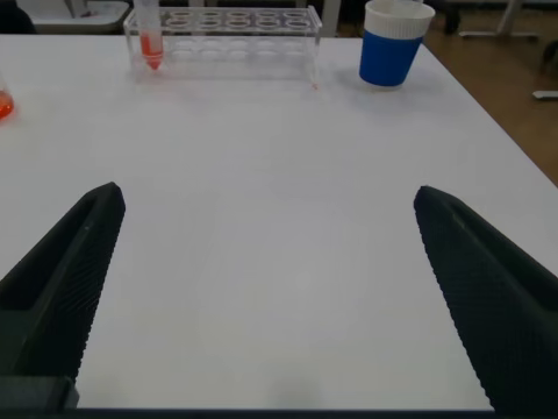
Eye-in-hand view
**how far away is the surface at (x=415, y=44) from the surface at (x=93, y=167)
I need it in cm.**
Around 39 cm, point to point.

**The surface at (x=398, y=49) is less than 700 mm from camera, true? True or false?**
true

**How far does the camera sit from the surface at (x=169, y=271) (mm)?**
Approximately 272 mm.

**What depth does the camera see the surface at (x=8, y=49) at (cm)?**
Its depth is about 54 cm.

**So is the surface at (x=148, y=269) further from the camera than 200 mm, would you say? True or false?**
true

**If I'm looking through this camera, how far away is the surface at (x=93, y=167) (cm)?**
The surface at (x=93, y=167) sits about 35 cm away.

